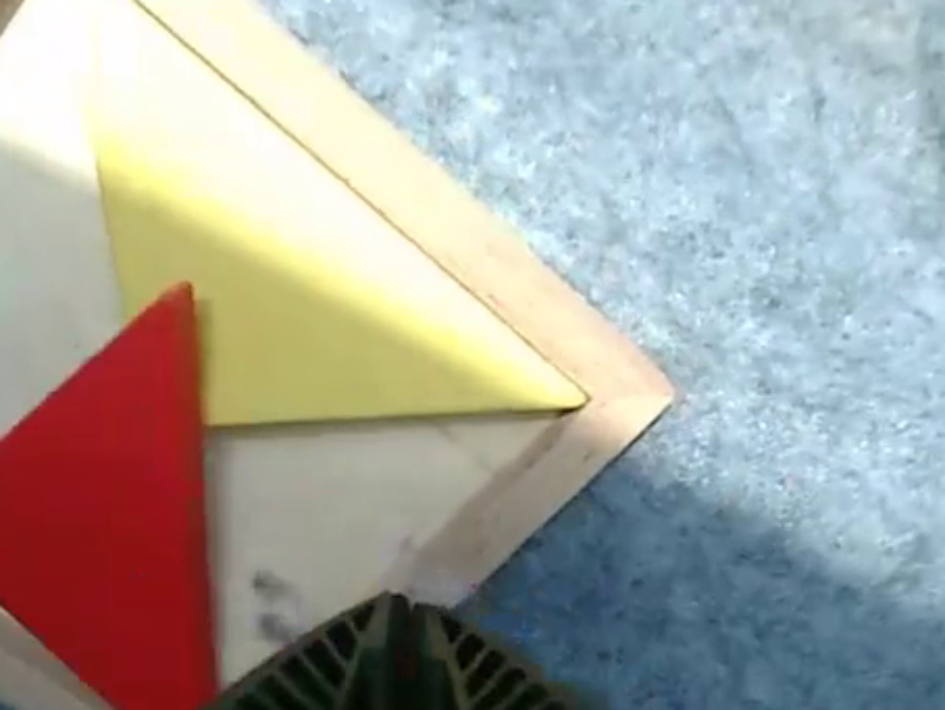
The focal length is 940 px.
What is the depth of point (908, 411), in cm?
15.2
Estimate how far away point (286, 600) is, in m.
0.166
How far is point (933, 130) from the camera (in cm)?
13.7
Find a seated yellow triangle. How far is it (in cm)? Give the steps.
Position in the image: (331, 321)
Edges: (202, 359), (349, 191)
Size in pixels = √((349 - 202)² + (359 - 191)²) = 223 px
Physical size ≈ 3.4 cm
Distance from the camera = focal length · physical size / size in pixels = 940 · 3.4 / 223 = 14.3 cm
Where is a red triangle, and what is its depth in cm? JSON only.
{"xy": [73, 521], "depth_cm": 15.0}
